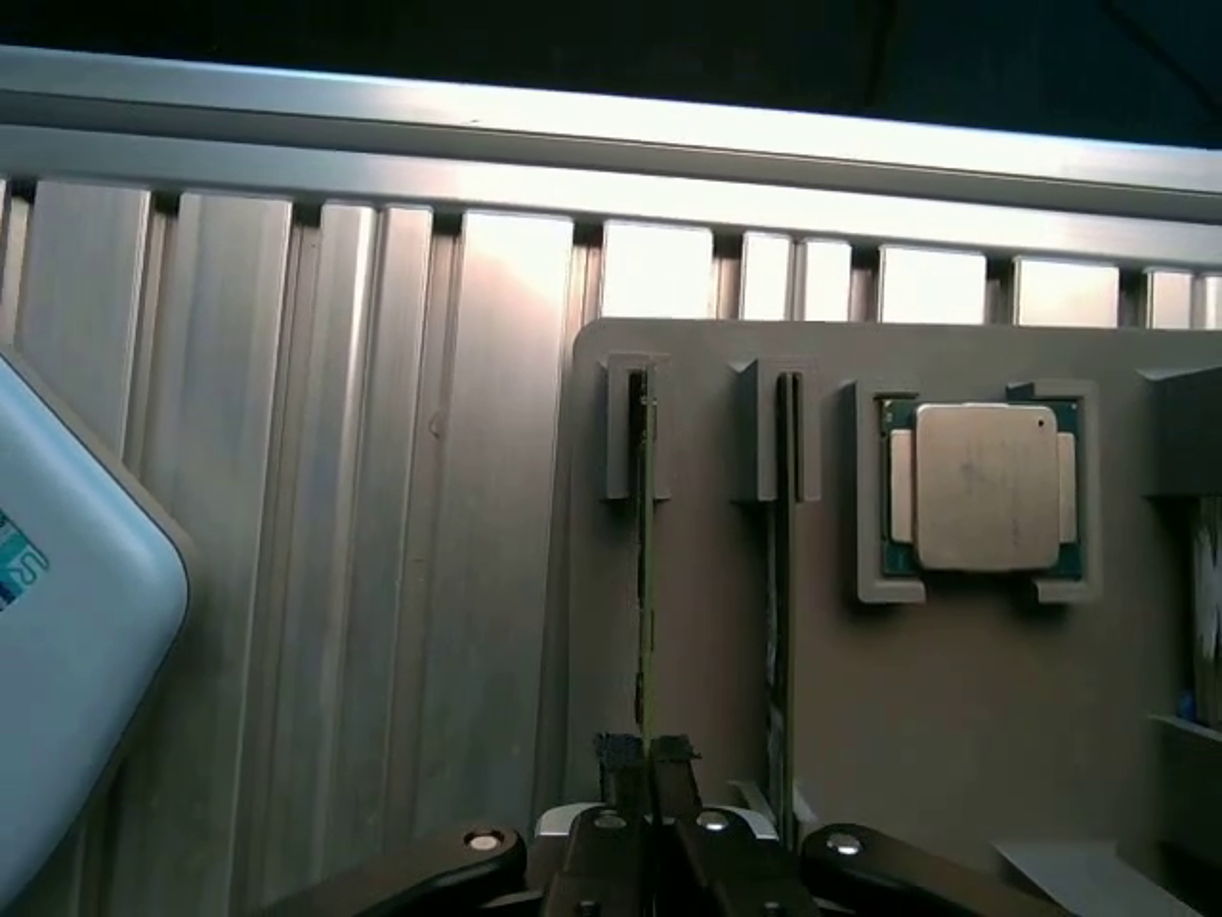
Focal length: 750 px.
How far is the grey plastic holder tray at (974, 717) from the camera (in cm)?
20.6
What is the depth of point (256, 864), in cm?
19.9
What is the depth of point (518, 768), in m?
0.202
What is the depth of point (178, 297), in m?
0.207
